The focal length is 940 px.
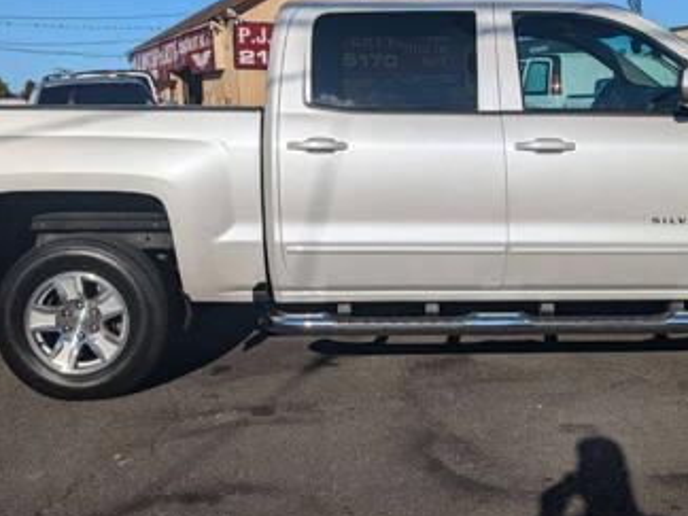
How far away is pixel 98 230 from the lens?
16.8ft

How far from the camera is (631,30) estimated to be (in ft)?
15.8

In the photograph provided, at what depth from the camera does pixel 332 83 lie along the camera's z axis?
486cm

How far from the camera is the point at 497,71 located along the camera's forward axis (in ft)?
15.6

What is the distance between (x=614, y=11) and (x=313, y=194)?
1888 millimetres

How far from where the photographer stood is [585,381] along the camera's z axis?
16.6 ft

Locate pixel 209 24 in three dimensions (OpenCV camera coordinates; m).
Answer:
(-4.45, -7.77, 31.26)

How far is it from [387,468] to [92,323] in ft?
6.13

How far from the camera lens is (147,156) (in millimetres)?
4801

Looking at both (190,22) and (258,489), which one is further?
(190,22)

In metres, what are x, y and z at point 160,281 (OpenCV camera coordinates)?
(-0.94, 0.11, 4.99)

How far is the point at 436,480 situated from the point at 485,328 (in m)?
1.00

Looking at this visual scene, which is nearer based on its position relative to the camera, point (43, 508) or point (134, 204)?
point (43, 508)

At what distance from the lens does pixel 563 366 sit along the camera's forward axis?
532 centimetres

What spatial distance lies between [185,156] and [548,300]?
200 cm

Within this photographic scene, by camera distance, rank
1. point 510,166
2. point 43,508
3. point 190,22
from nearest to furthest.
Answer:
1. point 43,508
2. point 510,166
3. point 190,22

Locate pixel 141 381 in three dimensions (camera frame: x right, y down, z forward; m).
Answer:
(-1.05, 0.64, 5.12)

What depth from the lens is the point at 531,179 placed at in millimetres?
4627

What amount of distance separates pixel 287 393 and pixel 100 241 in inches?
49.5

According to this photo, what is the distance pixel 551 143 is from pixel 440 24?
0.88 metres

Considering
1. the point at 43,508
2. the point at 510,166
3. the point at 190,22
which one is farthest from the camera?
the point at 190,22

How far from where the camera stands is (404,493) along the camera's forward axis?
12.6ft
